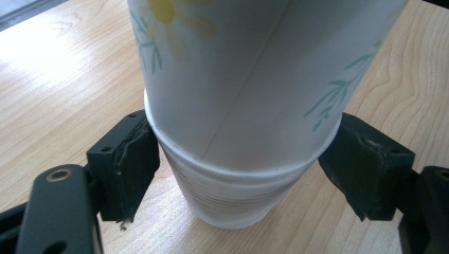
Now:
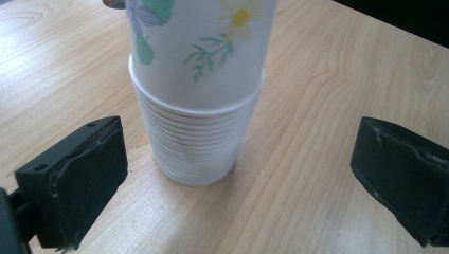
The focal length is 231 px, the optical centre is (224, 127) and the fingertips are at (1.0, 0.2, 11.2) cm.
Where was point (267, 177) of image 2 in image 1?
[315, 220]
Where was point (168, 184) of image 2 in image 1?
[199, 225]
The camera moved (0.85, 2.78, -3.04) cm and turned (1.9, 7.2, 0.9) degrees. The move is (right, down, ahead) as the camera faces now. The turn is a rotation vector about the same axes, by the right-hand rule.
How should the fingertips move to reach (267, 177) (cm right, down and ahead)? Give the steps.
Same point in image 1: (315, 220)
Lens distortion: small
Without the rotation = (315, 220) rotated by (-1.9, -7.2, -0.9) degrees = (285, 224)
Disparity in y = 224 − 177 = 47 px
Pixels from centre = 224 − 127 = 97 px
Depth = (focal length × move down − pixels from centre × move ahead) ÷ disparity = (231 × 2.78 − 97 × (-3.04)) ÷ 47 = (642.18 − (-294.88)) ÷ 47 = 937.06 ÷ 47 = 19.9 cm
Right of the camera = (x − centre x) × depth ÷ focal length = (267 − 224) × 19.9 ÷ 231 = 3.7 cm
Down from the camera = (y − centre y) × depth ÷ focal length = (177 − 127) × 19.9 ÷ 231 = 4.3 cm
From the fingertips = (right, down, depth) − fingertips = (3.7, 4.3, 19.9) − (1.0, 0.2, 11.2) = (2.7, 4.1, 8.7) cm
Would the fingertips close on that exact spot? no
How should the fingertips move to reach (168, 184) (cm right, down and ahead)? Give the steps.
Same point in image 1: (199, 225)
Lens distortion: small
Without the rotation = (199, 225) rotated by (-1.9, -7.2, -0.9) degrees = (170, 237)
Disparity in y = 237 − 184 = 53 px
Pixels from centre = 237 − 127 = 110 px
Depth = (focal length × move down − pixels from centre × move ahead) ÷ disparity = (231 × 2.78 − 110 × (-3.04)) ÷ 53 = (642.18 − (-334.4)) ÷ 53 = 976.58 ÷ 53 = 18.4 cm
Right of the camera = (x − centre x) × depth ÷ focal length = (168 − 224) × 18.4 ÷ 231 = -4.5 cm
Down from the camera = (y − centre y) × depth ÷ focal length = (184 − 127) × 18.4 ÷ 231 = 4.5 cm
From the fingertips = (right, down, depth) − fingertips = (-4.5, 4.5, 18.4) − (1.0, 0.2, 11.2) = (-5.5, 4.3, 7.2) cm
Would the fingertips close on that exact spot? no
